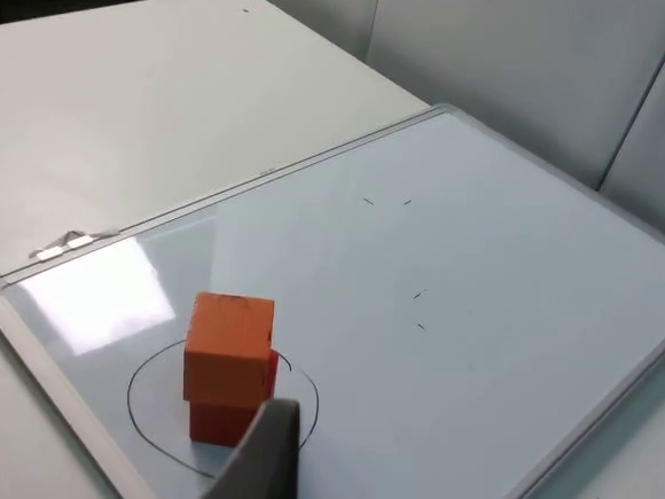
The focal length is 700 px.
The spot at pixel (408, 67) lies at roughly 96.8 cm from the camera.
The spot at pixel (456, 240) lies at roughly 68.4 cm from the camera.
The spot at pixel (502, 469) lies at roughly 49.7 cm from the camera.
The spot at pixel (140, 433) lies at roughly 47.0 cm from the camera.
